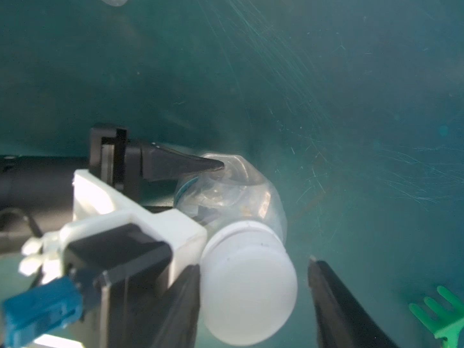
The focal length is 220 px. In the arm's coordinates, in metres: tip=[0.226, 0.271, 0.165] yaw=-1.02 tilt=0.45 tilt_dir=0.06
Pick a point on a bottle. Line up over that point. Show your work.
Bottle: pixel (236, 258)
Where the gripper would land: (251, 277)
Error right in the image ≈ -0.006 m
Error up in the image ≈ 0.009 m
Image right, in the arm's axes = (cos(yaw), sin(yaw)) = (cos(-1.02), sin(-1.02)) = (0.523, -0.852)
Image up, in the arm's axes = (-sin(yaw), cos(yaw)) = (0.852, 0.523)
Move = error right × image right + error up × image up = -0.006 × (0.523, -0.852) + 0.009 × (0.852, 0.523) = (0.005, 0.010) m
Goal = tip + move = (0.226, 0.271) + (0.005, 0.010) = (0.231, 0.281) m
Distance to move = √(0.005² + 0.010²) = 0.011 m
Lined up before the move (within 0.02 m)? 0.011 < 0.02, so yes
